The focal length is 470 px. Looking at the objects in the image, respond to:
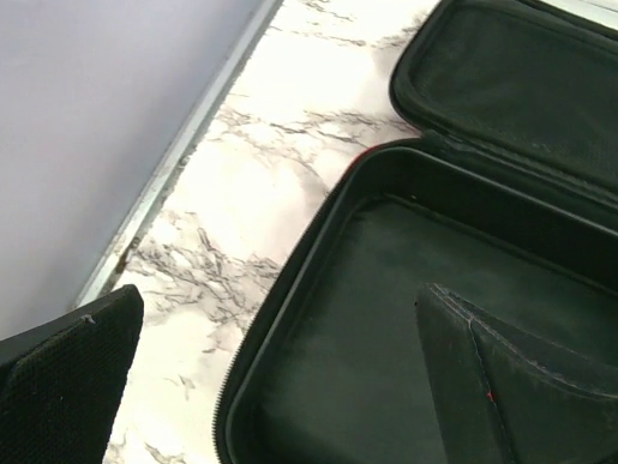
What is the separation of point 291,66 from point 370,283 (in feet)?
0.674

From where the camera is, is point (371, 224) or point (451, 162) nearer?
point (451, 162)

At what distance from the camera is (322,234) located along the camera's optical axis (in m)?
0.280

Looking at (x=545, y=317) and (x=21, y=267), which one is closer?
(x=21, y=267)

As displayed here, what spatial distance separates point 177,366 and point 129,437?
0.057 metres

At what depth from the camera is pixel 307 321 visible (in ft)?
1.107

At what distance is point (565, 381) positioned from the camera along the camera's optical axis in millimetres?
73

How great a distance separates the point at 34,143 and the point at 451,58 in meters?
0.281

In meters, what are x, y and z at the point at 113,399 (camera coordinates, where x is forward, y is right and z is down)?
(0.124, -0.053, 0.045)

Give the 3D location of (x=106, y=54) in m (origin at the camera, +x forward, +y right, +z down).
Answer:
(0.310, -0.135, -0.118)

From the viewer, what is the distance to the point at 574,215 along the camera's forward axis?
0.280 m

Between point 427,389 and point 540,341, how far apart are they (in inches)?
9.52

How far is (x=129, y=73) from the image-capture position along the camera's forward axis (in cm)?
33.8

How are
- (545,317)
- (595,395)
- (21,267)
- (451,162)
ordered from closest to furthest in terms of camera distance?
(595,395) < (451,162) < (21,267) < (545,317)

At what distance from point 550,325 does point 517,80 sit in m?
0.172

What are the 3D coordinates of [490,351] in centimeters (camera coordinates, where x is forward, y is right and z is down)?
(9.6, 3.7, 2.4)

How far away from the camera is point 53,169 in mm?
306

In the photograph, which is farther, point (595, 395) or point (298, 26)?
point (298, 26)

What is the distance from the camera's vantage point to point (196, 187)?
38.2 cm

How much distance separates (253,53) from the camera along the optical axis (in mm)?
422

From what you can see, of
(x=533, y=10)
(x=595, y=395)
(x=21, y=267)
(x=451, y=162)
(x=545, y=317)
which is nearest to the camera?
(x=595, y=395)

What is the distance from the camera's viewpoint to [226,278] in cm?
35.8

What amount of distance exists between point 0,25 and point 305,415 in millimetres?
289
